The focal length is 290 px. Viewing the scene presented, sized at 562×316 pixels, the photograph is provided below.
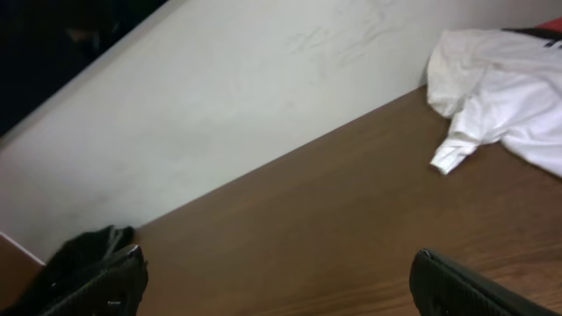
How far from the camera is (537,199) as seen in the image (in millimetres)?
263

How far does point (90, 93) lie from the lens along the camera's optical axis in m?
0.643

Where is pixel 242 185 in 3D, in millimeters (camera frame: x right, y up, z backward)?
(-82, -66, -655)

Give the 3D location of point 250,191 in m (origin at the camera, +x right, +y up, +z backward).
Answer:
(-0.059, -0.074, -0.610)

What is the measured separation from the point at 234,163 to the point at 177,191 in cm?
18.4

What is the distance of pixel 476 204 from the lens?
29.4 cm

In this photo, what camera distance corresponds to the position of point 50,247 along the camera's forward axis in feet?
2.966

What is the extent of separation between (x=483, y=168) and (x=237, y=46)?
46.2cm

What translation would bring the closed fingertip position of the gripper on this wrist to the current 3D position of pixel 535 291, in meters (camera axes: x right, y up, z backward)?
(0.191, -0.066, -0.116)

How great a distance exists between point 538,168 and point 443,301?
1.000 feet

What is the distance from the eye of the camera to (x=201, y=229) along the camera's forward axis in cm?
59.2

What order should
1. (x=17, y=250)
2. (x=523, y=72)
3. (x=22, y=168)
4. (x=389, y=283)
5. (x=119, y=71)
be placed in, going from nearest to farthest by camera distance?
1. (x=389, y=283)
2. (x=523, y=72)
3. (x=119, y=71)
4. (x=22, y=168)
5. (x=17, y=250)

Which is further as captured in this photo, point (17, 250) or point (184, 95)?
point (17, 250)

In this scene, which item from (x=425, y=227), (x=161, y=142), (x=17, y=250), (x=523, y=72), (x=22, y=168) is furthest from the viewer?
(x=17, y=250)

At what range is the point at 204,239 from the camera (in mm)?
553

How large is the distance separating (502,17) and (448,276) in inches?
24.67

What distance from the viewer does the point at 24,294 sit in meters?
0.726

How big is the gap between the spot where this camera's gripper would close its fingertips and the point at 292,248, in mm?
313

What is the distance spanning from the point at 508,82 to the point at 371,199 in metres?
0.238

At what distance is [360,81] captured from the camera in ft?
1.894

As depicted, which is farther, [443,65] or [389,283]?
[443,65]

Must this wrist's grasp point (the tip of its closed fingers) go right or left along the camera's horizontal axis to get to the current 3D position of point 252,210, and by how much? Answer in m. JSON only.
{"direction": "left", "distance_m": 0.049}

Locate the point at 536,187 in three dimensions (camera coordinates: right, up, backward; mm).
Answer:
(250, -29, -273)

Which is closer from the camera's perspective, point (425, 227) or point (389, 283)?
point (389, 283)

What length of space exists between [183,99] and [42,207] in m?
0.585

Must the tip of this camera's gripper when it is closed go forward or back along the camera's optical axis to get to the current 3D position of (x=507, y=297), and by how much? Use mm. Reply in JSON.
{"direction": "back", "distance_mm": 33}

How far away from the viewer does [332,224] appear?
1.280 feet
